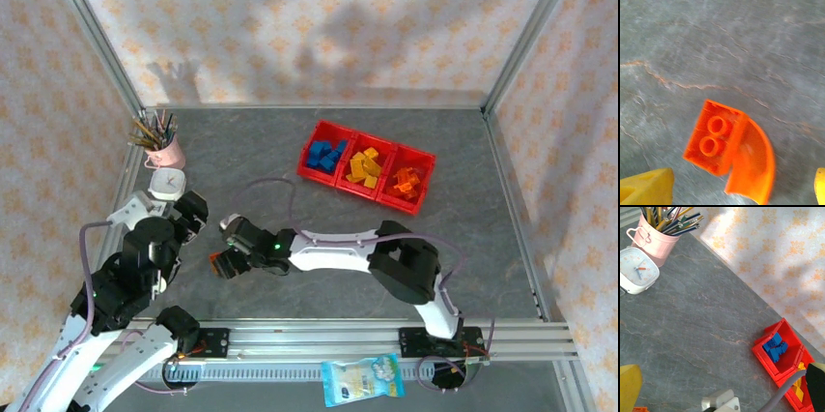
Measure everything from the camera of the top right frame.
How far in front of the end effector tip, along its axis, is the orange plastic arched brick @ (x=728, y=148) in millimetres?
Answer:
35
Should you shift left or right to be lined up with the orange plastic arched brick @ (x=728, y=148)?
Answer:
left
